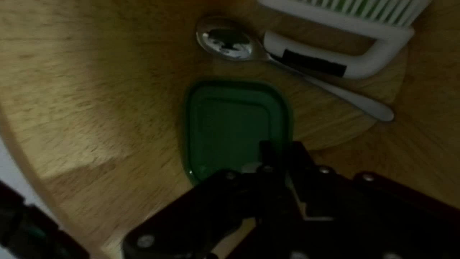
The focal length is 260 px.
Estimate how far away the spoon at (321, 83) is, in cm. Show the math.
Actual size ≈ 17.4 cm
Edges: (197, 25), (393, 117)
Size in pixels = √((393 − 197)² + (117 − 25)²) = 217 px
Distance = focal length × actual size ÷ size in pixels = 260 × 17.4 ÷ 217 = 20.8 cm
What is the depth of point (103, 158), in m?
0.181
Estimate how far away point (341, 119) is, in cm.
22.6
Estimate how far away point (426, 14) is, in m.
0.171
